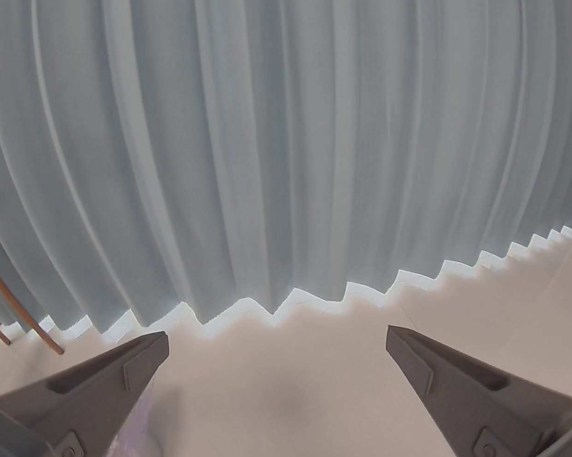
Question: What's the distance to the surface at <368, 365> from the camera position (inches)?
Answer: 22.1in.

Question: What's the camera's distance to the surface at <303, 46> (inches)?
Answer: 15.1in.

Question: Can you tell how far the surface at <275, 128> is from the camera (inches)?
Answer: 18.9in.

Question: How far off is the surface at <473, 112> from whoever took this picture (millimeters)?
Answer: 472mm.

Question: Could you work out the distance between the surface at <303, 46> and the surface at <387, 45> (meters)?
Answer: 0.176m.

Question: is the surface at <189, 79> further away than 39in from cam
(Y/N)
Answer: N.

